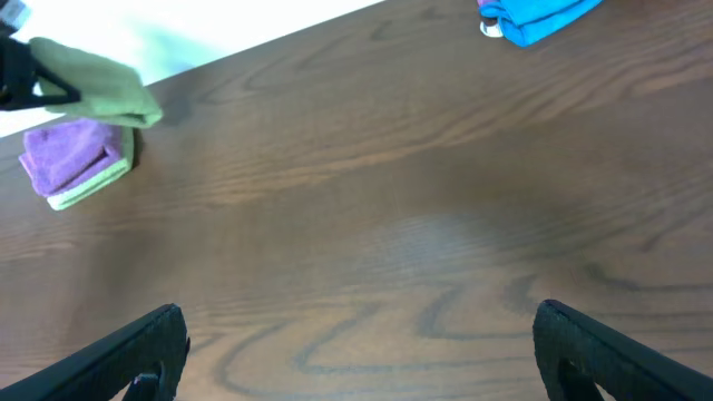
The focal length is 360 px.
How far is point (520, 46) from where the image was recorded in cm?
50.0

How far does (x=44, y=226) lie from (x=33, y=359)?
0.236 meters

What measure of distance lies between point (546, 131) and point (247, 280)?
0.405m

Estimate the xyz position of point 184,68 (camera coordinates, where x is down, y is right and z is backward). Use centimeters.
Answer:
(-26.8, -34.6, -73.6)

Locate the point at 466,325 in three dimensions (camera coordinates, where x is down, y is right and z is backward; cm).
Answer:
(12.5, 11.1, -35.4)

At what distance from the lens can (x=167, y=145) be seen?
625 mm

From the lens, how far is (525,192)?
401mm

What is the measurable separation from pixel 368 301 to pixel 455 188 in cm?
16.5

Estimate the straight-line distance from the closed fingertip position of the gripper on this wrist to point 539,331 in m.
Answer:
0.047

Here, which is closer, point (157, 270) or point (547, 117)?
point (547, 117)

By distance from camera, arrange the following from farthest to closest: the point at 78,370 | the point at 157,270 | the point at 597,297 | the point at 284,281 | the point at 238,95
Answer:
1. the point at 238,95
2. the point at 157,270
3. the point at 284,281
4. the point at 597,297
5. the point at 78,370

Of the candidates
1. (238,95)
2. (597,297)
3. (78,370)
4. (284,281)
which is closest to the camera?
(78,370)

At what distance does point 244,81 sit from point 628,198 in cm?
59.2

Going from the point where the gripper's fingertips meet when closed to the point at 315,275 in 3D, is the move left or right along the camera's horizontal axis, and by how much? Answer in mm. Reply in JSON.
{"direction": "left", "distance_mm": 44}

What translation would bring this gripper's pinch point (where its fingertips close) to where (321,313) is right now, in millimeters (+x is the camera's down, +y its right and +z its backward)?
(93, -35, -308)

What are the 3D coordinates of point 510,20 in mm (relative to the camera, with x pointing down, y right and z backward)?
(-248, 219, -498)

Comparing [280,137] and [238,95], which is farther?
[238,95]

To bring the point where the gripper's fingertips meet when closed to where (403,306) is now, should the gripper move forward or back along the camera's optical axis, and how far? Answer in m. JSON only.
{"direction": "forward", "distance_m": 0.285}

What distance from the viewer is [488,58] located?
50.9 cm

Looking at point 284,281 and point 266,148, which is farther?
point 266,148

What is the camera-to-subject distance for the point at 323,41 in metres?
0.636

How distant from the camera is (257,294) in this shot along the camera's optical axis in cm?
43.6

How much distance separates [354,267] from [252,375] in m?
0.161

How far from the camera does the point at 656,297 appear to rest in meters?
0.320

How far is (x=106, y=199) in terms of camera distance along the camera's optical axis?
60.4cm

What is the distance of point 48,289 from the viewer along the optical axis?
1.784ft

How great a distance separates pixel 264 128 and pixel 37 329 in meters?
0.435
